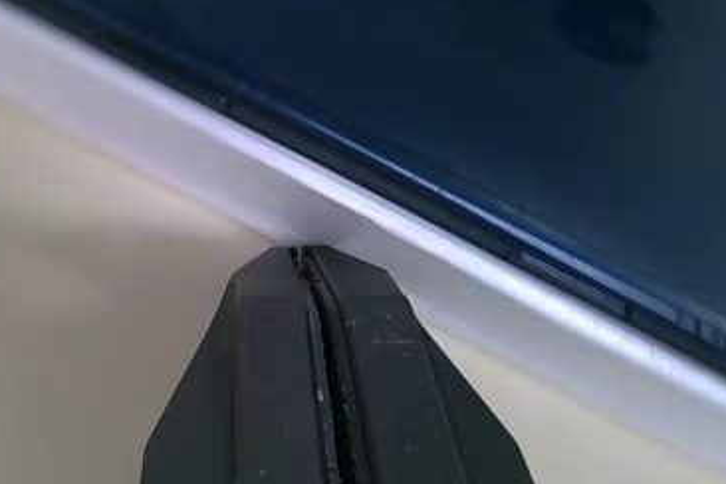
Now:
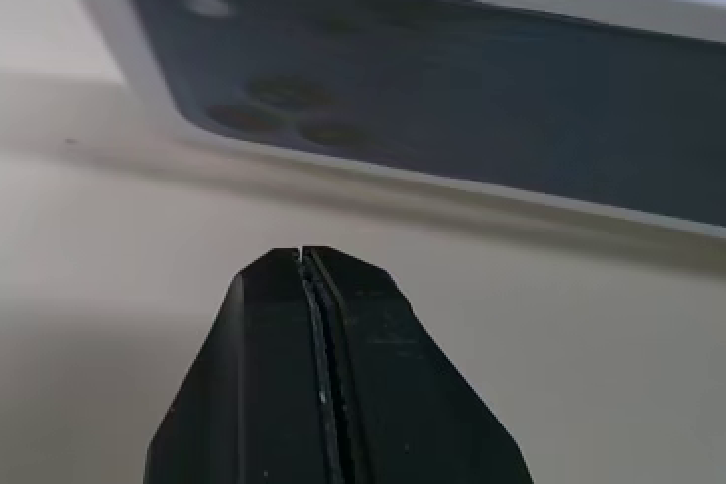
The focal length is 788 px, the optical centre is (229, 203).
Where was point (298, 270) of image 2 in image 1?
on the gripper
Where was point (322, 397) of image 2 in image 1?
on the gripper
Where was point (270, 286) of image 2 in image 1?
on the gripper
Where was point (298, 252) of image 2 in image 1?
on the gripper
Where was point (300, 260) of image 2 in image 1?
on the gripper
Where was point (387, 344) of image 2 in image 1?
on the gripper
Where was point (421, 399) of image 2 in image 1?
on the gripper
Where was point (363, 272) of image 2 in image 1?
on the gripper
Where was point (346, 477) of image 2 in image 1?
on the gripper
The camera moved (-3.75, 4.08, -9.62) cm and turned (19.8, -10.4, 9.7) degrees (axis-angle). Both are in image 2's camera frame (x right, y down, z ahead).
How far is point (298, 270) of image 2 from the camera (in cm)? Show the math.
In image 1: it moves with the camera, so can't triangulate
Estimated depth ≈ 8.7 cm
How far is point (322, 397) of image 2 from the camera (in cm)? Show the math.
In image 1: it moves with the camera, so can't triangulate
Estimated depth ≈ 6.7 cm
